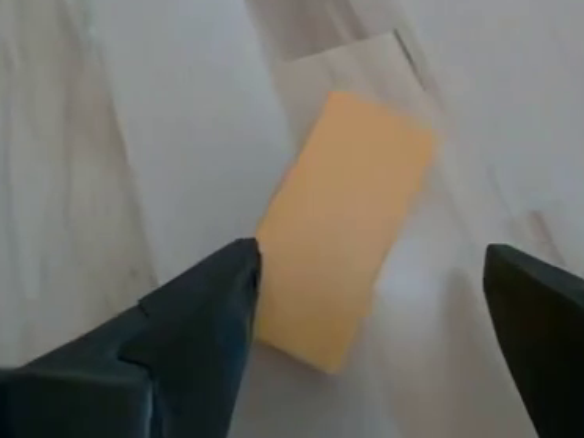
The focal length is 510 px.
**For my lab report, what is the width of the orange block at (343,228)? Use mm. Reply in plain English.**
From the image, the width of the orange block at (343,228) is estimated at 31 mm.

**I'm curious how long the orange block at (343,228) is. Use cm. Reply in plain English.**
Taking its longest dimension, the orange block at (343,228) measures about 6.5 cm.

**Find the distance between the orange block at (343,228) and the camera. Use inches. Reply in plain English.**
The camera is separated from the orange block at (343,228) by 4.8 in.

